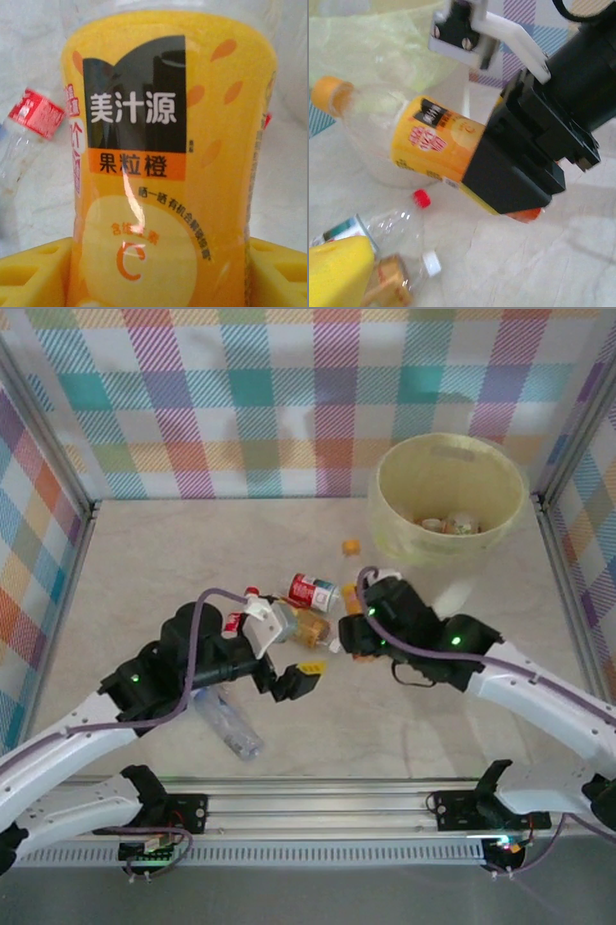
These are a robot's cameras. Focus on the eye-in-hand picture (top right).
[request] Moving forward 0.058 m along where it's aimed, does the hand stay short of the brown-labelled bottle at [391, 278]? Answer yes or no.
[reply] yes
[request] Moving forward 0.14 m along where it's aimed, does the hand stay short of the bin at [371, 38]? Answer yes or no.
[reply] yes
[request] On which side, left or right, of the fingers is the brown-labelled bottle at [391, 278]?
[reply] left
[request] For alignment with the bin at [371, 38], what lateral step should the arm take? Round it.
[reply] left by 13 cm
